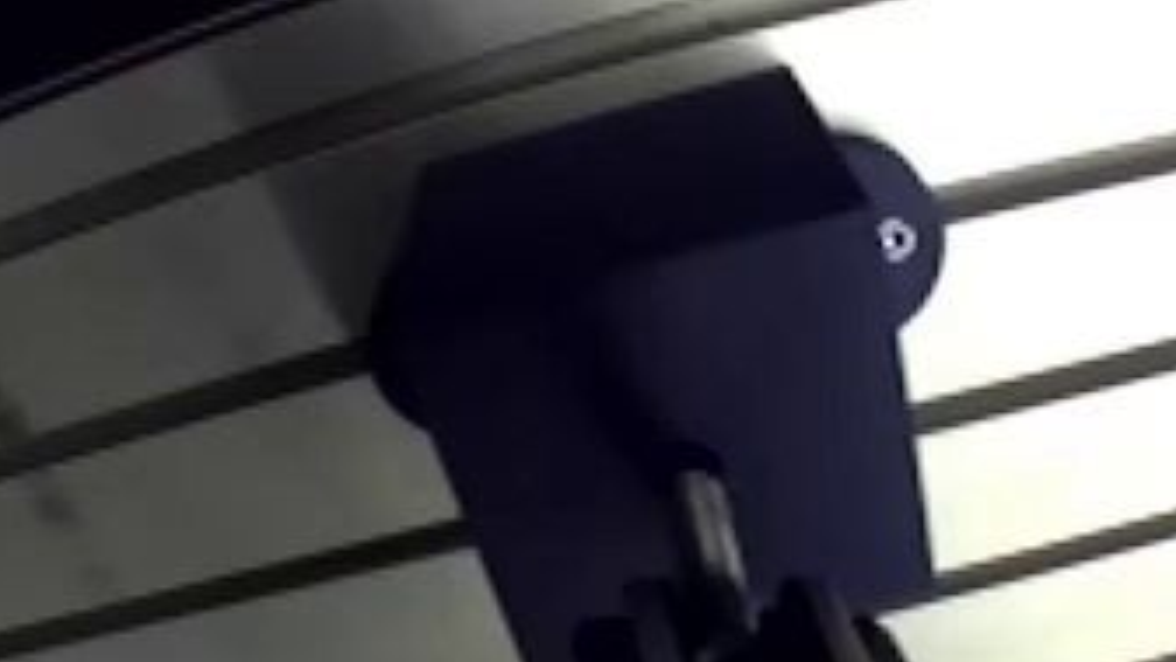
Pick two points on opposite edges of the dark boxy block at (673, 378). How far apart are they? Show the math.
True size ~ 7.6 cm
Edge pixels: (431, 439), (909, 320)
Apparent size = sqrt((909 - 431)**2 + (439 - 320)**2) = 493 px
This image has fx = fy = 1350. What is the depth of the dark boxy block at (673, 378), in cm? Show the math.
Depth = focal length * true size / apparent size = 1350 * 7.6 / 493 = 20.8 cm
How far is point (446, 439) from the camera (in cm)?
20.9
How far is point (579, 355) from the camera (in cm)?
20.1
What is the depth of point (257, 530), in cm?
30.8
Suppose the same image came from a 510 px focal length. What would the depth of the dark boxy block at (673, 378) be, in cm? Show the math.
Depth = focal length * true size / apparent size = 510 * 7.6 / 493 = 7.9 cm
